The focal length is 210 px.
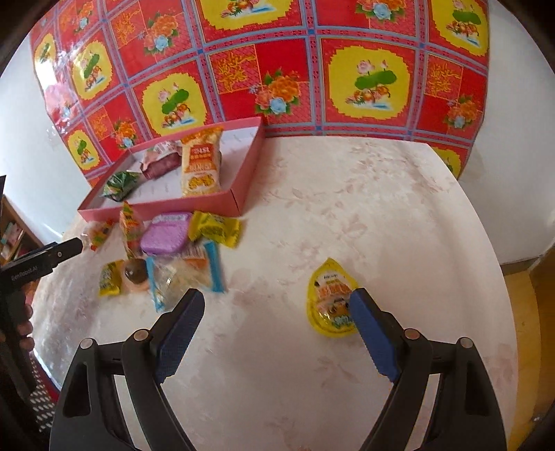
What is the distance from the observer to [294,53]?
0.197m

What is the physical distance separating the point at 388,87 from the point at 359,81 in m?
0.042

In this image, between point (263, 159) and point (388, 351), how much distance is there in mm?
246

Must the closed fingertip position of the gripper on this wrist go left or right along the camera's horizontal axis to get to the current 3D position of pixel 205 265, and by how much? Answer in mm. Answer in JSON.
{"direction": "left", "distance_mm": 56}

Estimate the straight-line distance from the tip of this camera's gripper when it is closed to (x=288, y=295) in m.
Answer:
0.016

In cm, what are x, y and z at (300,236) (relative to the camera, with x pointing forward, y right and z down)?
(17.3, 1.8, 0.3)

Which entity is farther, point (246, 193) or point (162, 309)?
point (246, 193)

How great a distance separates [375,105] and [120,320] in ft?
1.272

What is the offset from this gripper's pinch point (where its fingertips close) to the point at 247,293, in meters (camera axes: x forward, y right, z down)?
(0.018, -0.023, 0.007)

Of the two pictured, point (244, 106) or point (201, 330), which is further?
point (244, 106)

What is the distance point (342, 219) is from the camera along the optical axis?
177mm

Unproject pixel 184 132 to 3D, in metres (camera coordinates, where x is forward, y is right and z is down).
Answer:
(0.296, -0.153, -0.164)

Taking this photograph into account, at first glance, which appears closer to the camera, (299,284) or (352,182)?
(299,284)

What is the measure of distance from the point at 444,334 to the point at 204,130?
0.987ft

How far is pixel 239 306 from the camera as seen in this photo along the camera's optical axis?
14.1 centimetres

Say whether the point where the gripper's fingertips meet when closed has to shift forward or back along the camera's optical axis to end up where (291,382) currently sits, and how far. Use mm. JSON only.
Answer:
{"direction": "back", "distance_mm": 24}

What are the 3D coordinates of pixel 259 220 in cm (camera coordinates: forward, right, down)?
(19.0, -1.7, -1.0)

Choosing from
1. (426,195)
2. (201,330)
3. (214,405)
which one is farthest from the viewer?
(426,195)

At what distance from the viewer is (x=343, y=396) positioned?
0.309ft

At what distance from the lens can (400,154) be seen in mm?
229

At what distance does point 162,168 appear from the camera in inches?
10.28

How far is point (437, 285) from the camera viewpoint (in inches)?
4.85

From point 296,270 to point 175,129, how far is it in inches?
12.04

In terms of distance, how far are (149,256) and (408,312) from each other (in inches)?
8.12

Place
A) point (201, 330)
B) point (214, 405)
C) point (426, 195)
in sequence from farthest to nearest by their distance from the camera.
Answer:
point (426, 195), point (201, 330), point (214, 405)

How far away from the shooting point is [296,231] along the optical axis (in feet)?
0.580

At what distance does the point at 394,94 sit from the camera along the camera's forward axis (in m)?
0.214
